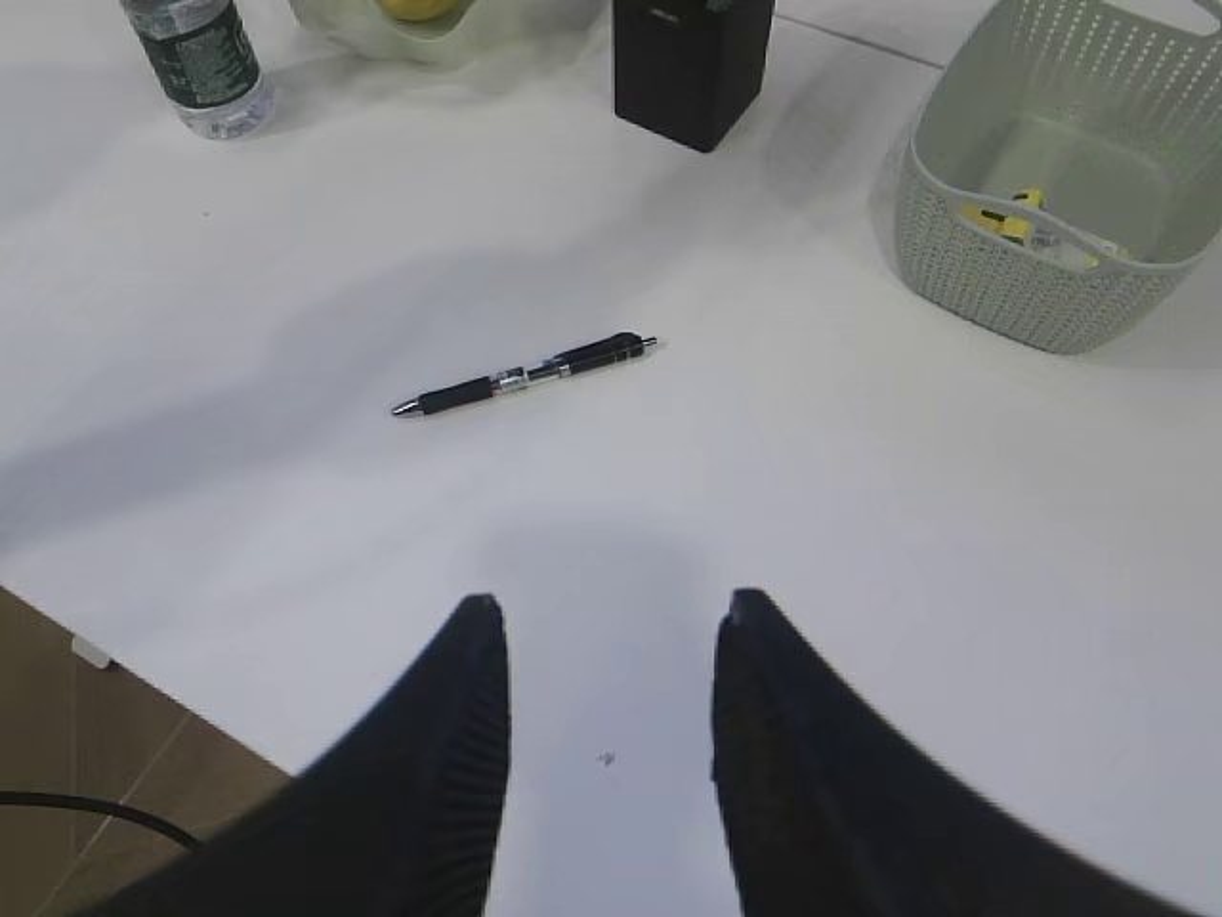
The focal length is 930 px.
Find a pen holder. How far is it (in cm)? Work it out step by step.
Pixel: (694, 65)
Endpoints: (613, 76), (762, 76)
Apparent size = 762 - 613 = 149 px
Real size ≈ 9.6 cm
Distance = focal length · real size / apparent size = 930 · 9.6 / 149 = 59.9 cm
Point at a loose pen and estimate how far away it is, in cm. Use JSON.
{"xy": [524, 375], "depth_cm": 50.3}
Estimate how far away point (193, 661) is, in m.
0.434
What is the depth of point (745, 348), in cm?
51.8
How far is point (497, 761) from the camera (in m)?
0.108
